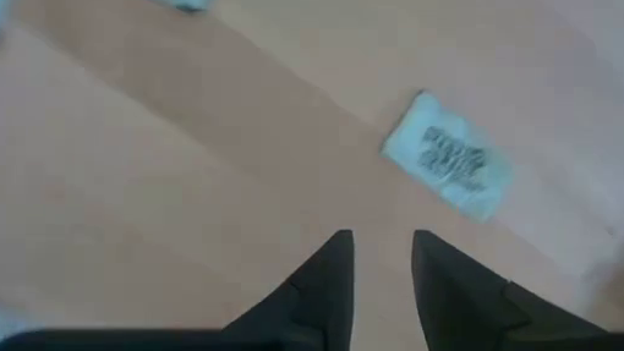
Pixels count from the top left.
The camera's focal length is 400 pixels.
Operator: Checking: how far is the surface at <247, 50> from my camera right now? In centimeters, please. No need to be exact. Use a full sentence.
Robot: The camera is separated from the surface at <247, 50> by 17 cm.
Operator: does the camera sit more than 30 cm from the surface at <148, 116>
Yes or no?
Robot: no
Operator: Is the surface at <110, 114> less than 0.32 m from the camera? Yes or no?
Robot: yes
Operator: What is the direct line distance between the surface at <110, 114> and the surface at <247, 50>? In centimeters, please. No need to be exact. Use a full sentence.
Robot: The vector from the surface at <110, 114> to the surface at <247, 50> has a length of 6 cm.
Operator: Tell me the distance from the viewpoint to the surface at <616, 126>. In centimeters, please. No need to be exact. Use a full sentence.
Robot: Relative to the camera, the surface at <616, 126> sits at a depth of 19 cm.
